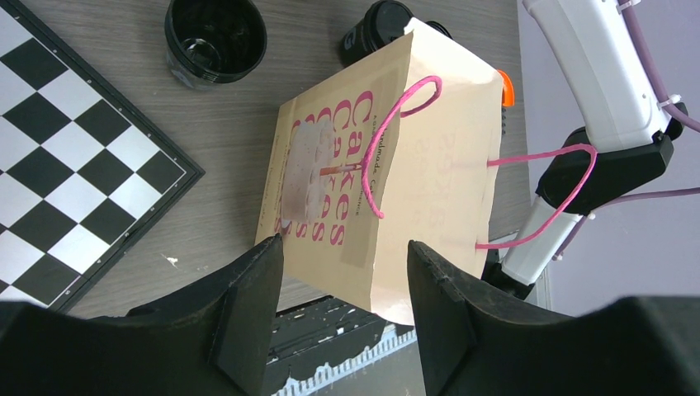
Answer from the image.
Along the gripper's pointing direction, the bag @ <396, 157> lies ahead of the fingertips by 10 centimetres.
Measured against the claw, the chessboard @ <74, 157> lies left.
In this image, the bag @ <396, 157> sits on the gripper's right.
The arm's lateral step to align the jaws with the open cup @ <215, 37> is 15 centimetres to the left.
